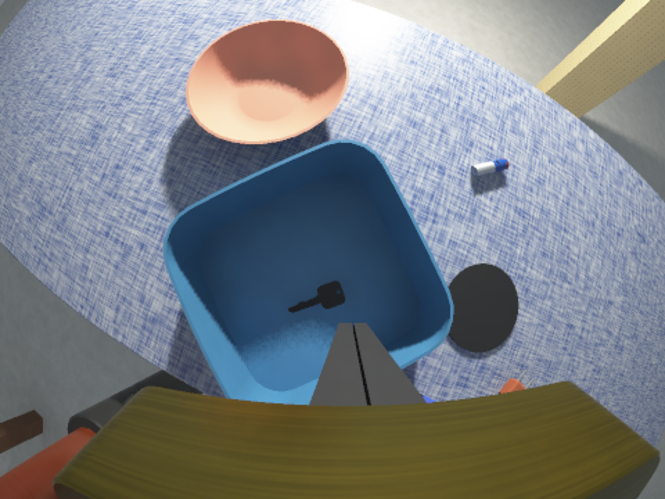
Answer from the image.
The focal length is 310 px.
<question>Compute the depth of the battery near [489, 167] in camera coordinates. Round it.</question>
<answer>Around 12 inches.</answer>
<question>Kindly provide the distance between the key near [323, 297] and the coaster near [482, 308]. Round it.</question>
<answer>Around 7 inches.</answer>
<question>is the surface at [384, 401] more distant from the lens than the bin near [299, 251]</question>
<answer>No.</answer>
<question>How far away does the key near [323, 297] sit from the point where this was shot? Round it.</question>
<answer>Around 12 inches.</answer>
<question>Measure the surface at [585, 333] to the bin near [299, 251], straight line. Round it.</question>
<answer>Around 16 inches.</answer>
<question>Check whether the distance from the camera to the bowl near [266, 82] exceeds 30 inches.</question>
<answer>No.</answer>
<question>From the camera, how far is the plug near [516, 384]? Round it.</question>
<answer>Around 11 inches.</answer>
